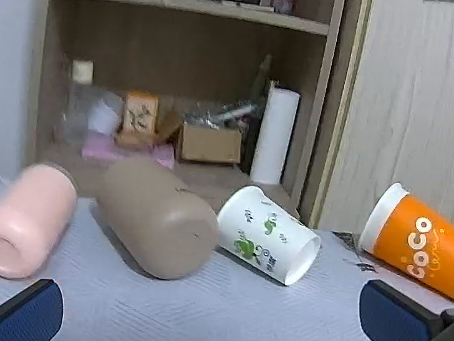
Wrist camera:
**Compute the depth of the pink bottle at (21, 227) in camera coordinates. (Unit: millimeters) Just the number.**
328

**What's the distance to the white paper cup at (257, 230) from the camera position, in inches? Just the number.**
16.2

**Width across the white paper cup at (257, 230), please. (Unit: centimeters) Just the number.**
6.0

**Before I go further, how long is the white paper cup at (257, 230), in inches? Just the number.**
4.0

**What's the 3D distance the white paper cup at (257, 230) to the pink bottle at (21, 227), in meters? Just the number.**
0.202

